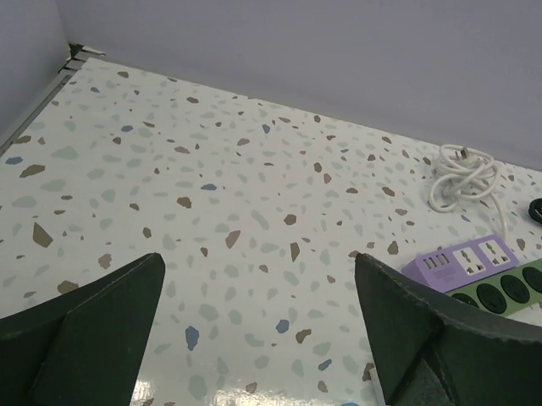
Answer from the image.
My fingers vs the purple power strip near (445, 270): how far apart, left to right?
For the purple power strip near (445, 270): 8.2in right.

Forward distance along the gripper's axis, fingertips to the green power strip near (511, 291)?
Approx. 4.0in.

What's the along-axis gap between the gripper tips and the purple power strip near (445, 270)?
Roughly 4.7in.

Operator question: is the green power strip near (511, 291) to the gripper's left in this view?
nope

